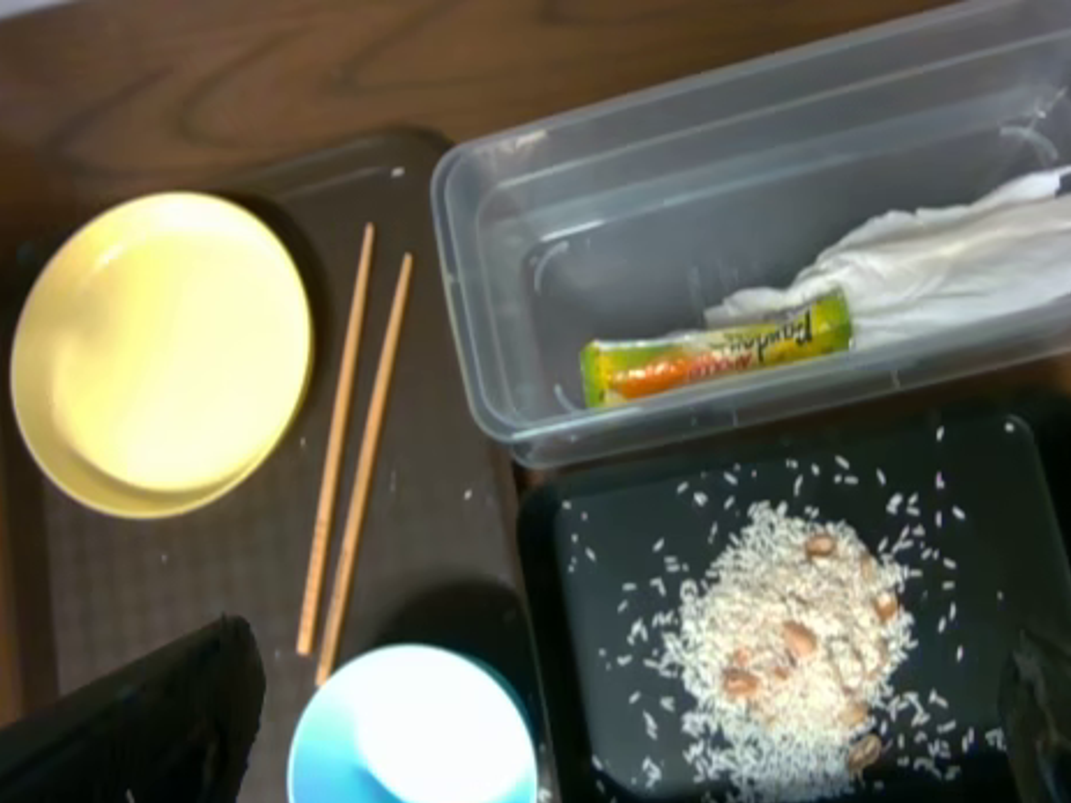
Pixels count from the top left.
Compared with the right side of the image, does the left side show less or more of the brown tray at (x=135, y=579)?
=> more
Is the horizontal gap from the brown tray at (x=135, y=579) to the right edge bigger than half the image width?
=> yes
